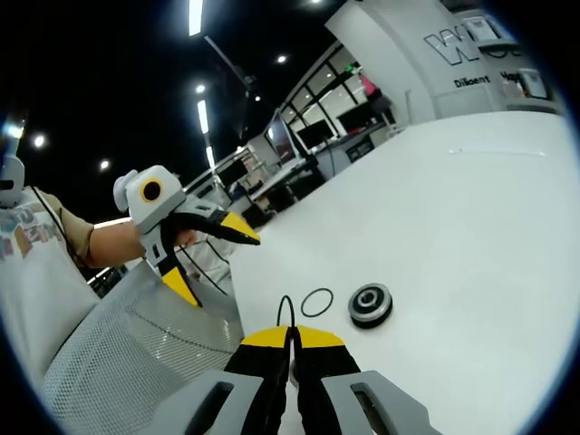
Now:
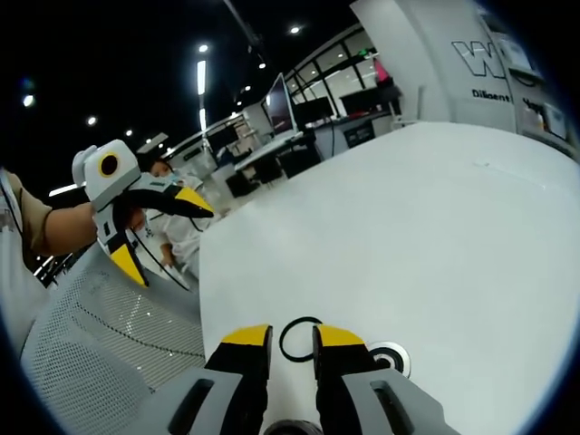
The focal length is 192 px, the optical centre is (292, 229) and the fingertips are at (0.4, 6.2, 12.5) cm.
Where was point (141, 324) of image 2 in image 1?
[189, 329]
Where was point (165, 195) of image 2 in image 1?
[210, 221]
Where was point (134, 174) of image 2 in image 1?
[179, 197]
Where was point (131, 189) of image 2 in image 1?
[177, 212]
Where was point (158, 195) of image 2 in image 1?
[203, 220]
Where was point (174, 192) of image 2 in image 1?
[219, 218]
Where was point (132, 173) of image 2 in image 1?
[177, 196]
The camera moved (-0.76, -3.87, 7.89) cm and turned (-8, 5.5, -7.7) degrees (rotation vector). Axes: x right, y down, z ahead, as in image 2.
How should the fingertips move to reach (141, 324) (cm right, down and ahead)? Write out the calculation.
Same point in image 1: (189, 329)
Lens distortion: too large to triangulate
Depth by eye ≈ 18.7 cm
Right of the camera ≈ -21.7 cm
Down from the camera ≈ 13.7 cm
Offset = (right, down, depth) - fingertips = (-21.7, 13.7, 18.7) - (0.4, 6.2, 12.5) = (-22.1, 7.5, 6.2) cm
Between the fingers? no
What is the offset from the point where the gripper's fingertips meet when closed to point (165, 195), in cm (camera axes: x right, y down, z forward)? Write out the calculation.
Same point in image 1: (210, 221)
Lens distortion: too large to triangulate
Depth by eye ≈ 17.3 cm
Right of the camera ≈ -13.8 cm
Down from the camera ≈ -3.7 cm
Offset = (right, down, depth) - fingertips = (-13.8, -3.7, 17.3) - (0.4, 6.2, 12.5) = (-14.2, -9.9, 4.8) cm
Between the fingers? no
